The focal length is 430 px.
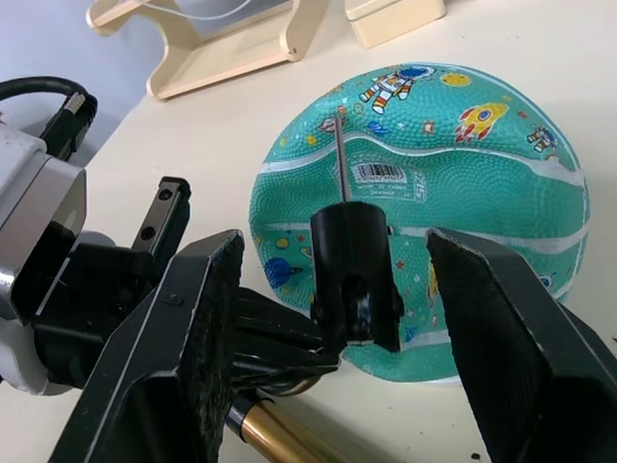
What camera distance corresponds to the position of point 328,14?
0.620 m

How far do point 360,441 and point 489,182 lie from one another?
0.170m

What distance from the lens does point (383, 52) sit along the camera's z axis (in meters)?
0.484

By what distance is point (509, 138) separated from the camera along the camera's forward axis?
167 mm

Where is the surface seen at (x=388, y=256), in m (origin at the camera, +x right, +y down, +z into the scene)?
(0.019, 0.006, 0.102)

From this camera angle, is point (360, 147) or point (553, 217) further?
point (360, 147)

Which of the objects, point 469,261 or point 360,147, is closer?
point 469,261

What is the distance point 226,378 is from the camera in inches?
3.40

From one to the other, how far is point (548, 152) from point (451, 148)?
38mm

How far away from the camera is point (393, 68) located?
0.210m

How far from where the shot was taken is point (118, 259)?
0.511 feet

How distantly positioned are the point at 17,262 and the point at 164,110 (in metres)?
0.656

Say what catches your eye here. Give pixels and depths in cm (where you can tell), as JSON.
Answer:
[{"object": "flattened ball", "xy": [424, 214], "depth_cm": 22.6}, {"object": "needle", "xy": [344, 176]}]

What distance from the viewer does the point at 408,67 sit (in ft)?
0.673

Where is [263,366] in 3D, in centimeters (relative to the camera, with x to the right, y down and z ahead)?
(-1.6, 4.8, 15.5)

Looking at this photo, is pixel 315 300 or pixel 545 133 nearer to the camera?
pixel 315 300

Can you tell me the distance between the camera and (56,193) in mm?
118

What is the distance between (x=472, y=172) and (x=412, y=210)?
46 millimetres
